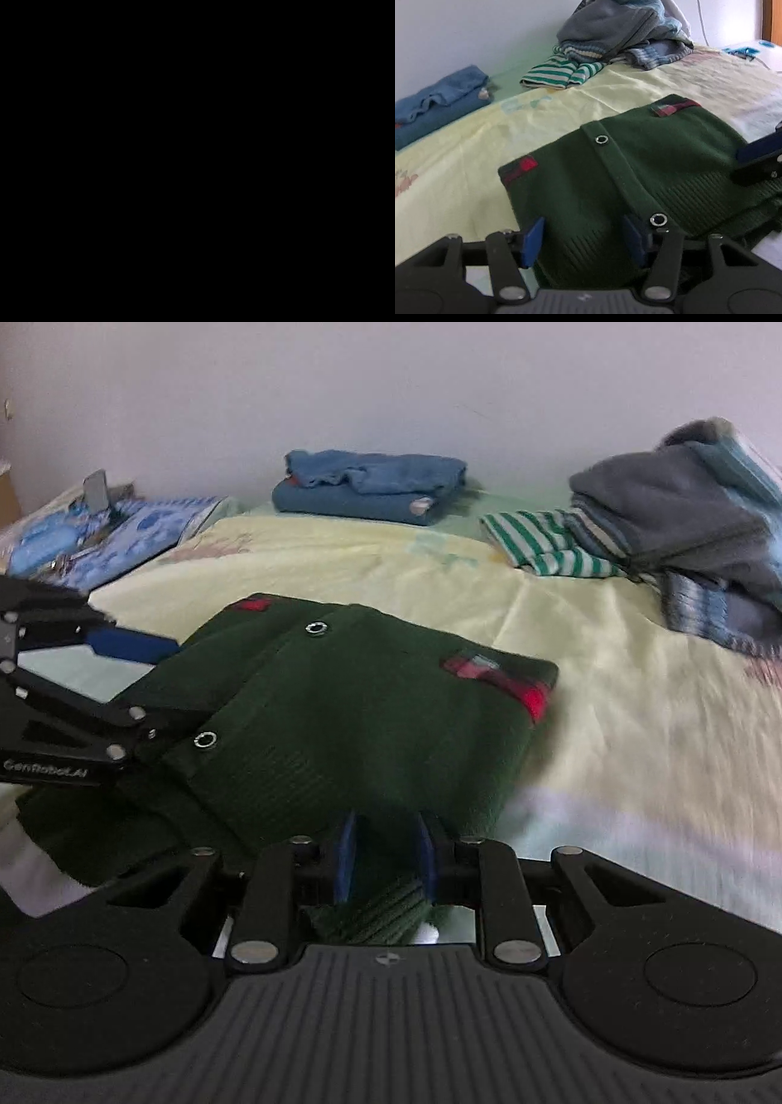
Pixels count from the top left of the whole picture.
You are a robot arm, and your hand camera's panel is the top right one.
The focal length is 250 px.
point 550,66 depth (centimetres)	45.6
camera range to point 405,254 (centimetres)	19.2
d(point 577,268, the bed seen at 452,157) (centimetres)	27.3
the bed seen at 452,157 depth value (centimetres)	32.0
point 577,268 depth from viewpoint (centimetres)	13.5
deeper object, point 601,108 vs point 587,59	point 587,59
range delta point 561,56 minus point 594,153 (centimetres)	26.9
